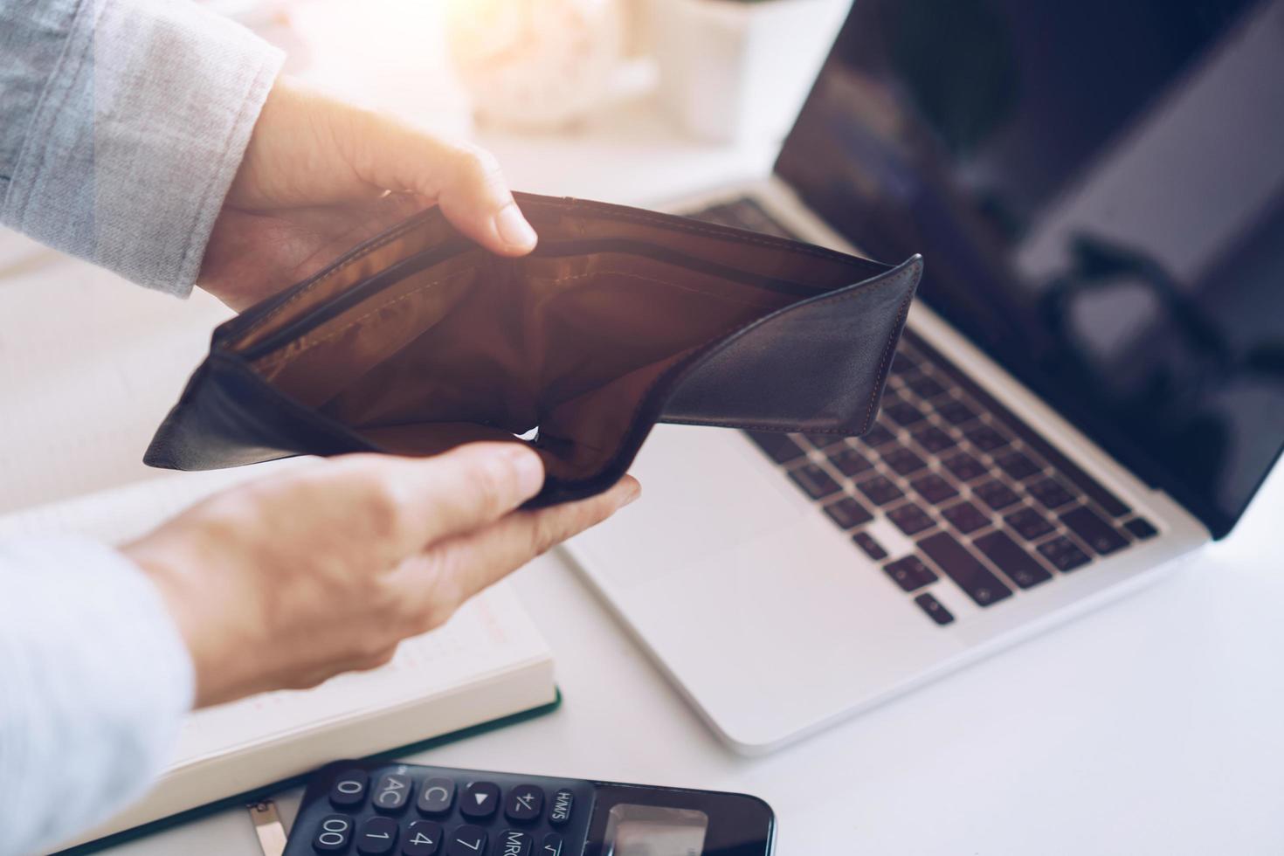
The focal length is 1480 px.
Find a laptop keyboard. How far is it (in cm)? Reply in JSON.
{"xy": [948, 480], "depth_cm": 48.2}
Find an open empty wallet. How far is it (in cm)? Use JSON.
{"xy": [543, 348], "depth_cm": 40.6}
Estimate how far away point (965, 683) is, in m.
0.437
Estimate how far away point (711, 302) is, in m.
0.391
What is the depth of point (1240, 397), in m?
0.448
